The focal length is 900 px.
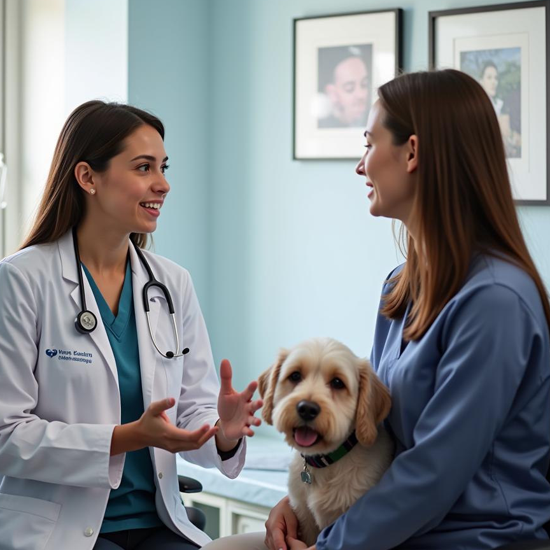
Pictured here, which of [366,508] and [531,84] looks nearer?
[366,508]

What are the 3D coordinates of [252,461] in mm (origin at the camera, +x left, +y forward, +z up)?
(74, 2927, -610)

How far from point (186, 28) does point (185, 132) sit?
1.27 ft

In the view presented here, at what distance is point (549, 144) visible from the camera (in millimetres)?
2555

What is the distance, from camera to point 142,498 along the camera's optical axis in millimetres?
1869

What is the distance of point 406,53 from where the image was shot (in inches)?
114

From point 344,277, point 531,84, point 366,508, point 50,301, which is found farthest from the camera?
point 344,277

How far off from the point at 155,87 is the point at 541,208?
1.46 meters

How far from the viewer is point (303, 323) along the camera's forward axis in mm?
3241

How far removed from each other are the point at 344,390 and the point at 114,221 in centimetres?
70

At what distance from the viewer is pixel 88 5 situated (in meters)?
3.25

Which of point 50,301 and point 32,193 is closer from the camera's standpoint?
point 50,301

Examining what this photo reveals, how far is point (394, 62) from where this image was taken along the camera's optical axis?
2890mm

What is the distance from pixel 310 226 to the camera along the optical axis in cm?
319

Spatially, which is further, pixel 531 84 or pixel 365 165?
pixel 531 84

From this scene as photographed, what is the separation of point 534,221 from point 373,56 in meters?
0.78

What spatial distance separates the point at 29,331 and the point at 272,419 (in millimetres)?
550

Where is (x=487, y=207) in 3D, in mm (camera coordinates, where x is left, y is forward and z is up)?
(-363, 1534, 115)

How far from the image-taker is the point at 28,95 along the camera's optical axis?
3491 millimetres

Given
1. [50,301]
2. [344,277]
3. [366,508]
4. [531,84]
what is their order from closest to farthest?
1. [366,508]
2. [50,301]
3. [531,84]
4. [344,277]

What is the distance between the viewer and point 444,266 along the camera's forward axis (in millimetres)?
1525

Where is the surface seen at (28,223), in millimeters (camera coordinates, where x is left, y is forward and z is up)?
(589, 2136, 124)

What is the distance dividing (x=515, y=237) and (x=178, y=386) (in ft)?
2.69
